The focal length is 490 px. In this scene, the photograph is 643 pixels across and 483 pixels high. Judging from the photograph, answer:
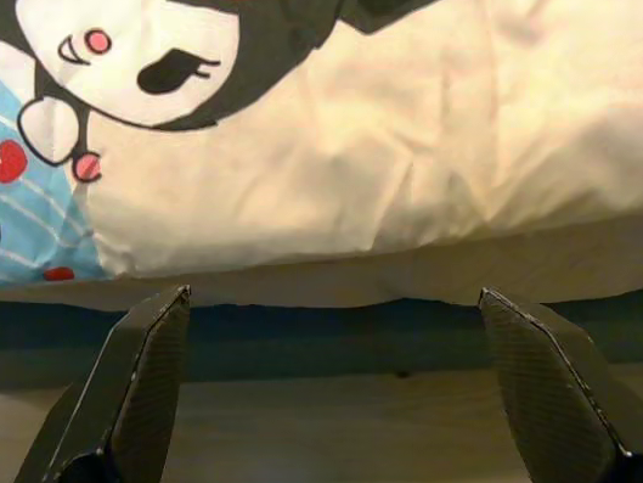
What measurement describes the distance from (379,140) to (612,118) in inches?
2.98

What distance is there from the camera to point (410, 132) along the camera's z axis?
0.564 feet

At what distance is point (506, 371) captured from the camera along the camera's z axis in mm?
102

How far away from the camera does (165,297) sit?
0.099 m

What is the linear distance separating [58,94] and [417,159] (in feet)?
0.430

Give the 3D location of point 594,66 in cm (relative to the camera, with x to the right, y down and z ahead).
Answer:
(9.1, -5.8, 17.1)

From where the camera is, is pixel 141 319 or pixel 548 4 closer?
pixel 141 319

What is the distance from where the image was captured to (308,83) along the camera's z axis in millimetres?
175

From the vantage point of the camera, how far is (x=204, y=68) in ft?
0.588

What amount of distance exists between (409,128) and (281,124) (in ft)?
0.144

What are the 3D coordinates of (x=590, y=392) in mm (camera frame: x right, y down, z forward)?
(40, 22, 76)

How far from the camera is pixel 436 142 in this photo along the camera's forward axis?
0.172m

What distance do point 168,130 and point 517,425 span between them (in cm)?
14.1

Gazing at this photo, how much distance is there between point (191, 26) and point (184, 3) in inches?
0.48

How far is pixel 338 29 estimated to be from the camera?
0.181 m

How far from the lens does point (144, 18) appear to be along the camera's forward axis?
0.187m

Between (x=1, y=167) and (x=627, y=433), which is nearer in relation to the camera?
(x=627, y=433)

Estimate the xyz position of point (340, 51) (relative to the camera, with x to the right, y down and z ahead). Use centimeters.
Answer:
(0.7, -6.7, 17.8)

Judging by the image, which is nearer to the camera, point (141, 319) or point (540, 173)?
point (141, 319)

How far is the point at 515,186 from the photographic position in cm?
17.4
